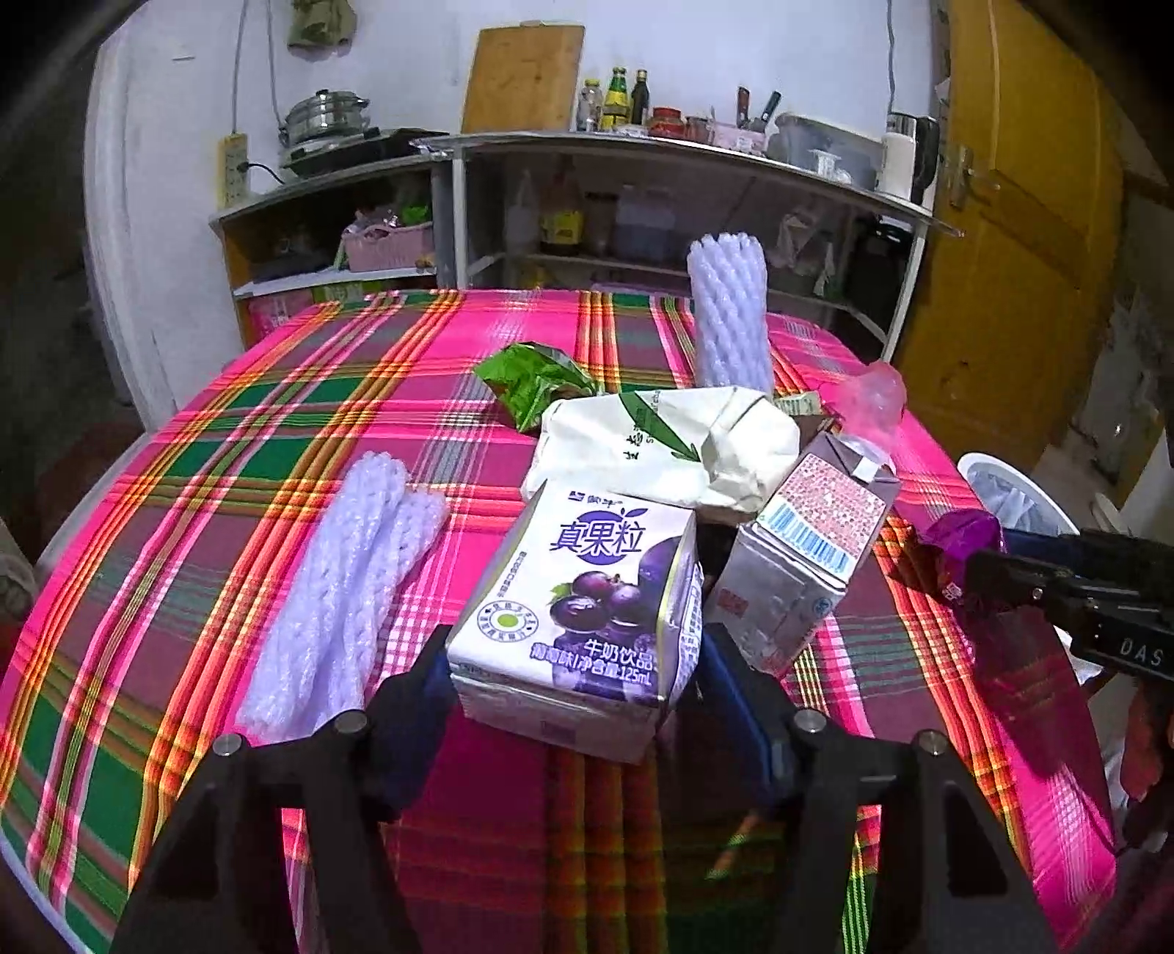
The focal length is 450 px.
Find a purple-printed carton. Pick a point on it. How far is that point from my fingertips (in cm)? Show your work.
Where the fingertips would meet: at (581, 630), depth ≈ 13.1 cm
Purple-printed carton: at (577, 637), depth ≈ 10.3 cm
Forward = object depth - fingertip depth = 10.3 - 13.1 = -2.8 cm
Right of the fingertips ≈ -0.1 cm
Down from the fingertips ≈ -0.6 cm
Straight-line distance = √(forward² + right² + down²) = √((-2.8)² + (-0.1)² + (-0.6)²) = 2.9 cm
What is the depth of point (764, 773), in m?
0.064
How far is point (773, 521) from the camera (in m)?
0.113
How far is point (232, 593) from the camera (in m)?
0.142
